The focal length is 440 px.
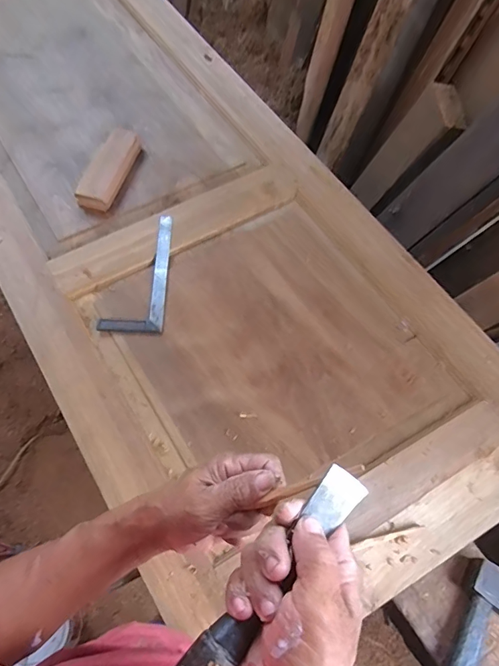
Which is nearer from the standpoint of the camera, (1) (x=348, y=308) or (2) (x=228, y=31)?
(1) (x=348, y=308)

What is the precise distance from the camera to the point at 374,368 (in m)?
0.882

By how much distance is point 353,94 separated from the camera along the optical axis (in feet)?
4.566

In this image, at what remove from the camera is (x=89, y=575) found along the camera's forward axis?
35.6cm

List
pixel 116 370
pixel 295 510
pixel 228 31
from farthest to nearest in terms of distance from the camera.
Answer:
pixel 228 31 > pixel 116 370 > pixel 295 510

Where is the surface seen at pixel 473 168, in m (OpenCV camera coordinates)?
(0.488, -0.343, 1.096)

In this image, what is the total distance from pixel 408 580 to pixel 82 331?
73.6 cm

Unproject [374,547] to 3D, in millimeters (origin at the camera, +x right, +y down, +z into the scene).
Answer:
(202, 355, 694)

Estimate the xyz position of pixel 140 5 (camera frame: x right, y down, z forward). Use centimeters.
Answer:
(-34.2, -96.6, 150.4)

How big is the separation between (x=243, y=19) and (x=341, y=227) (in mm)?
1188

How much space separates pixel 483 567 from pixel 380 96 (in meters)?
1.187

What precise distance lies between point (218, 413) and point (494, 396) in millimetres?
519

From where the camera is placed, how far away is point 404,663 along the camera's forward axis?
3.636ft

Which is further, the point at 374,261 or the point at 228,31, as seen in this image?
the point at 228,31

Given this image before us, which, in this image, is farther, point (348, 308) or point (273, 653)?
point (348, 308)

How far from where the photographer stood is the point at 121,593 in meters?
1.145

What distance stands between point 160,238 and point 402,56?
31.15 inches

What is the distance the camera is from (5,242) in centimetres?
98.4

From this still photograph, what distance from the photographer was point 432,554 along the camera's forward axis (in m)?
0.701

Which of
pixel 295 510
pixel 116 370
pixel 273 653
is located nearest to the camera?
pixel 273 653

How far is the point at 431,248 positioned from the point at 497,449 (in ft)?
2.043

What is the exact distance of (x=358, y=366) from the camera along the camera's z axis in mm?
880

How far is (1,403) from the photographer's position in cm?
148.6
